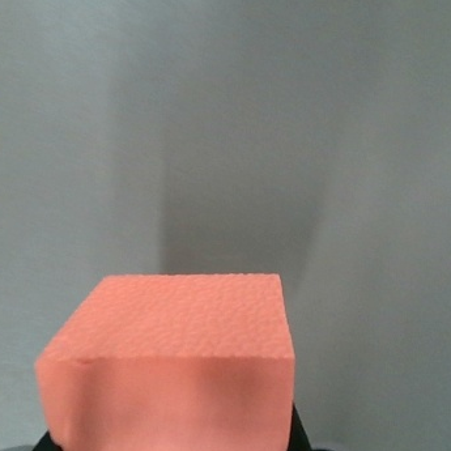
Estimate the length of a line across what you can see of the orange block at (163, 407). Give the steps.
True size: about 5.7 cm
Edges: (43, 407), (290, 407)
Size in the image = 290 - 43 = 247 px
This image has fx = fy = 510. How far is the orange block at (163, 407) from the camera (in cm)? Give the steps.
Depth = focal length * true size / size in the image = 510 * 5.7 / 247 = 11.8 cm
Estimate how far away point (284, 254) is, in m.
0.230
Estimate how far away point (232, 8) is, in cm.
20.8
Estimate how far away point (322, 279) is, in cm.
23.4
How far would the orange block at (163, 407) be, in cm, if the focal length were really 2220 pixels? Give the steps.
Depth = focal length * true size / size in the image = 2220 * 5.7 / 247 = 51.2 cm
